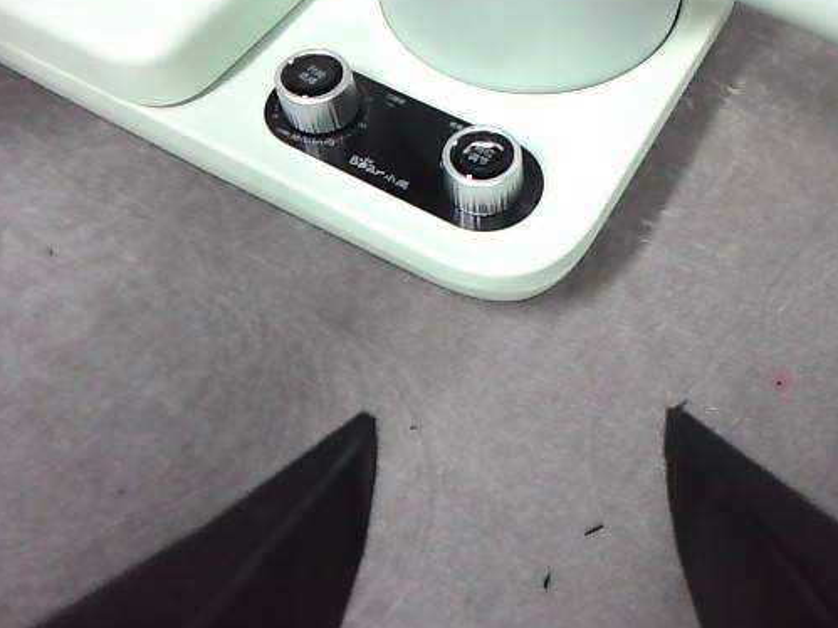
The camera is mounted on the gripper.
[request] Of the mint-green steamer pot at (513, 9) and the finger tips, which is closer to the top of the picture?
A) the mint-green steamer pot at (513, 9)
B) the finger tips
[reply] A)
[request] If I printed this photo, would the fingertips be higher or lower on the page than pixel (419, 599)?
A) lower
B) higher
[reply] B)
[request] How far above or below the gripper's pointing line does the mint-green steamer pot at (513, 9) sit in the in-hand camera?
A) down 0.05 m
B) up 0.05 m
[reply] B)
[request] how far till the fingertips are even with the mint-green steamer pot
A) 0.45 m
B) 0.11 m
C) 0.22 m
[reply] C)
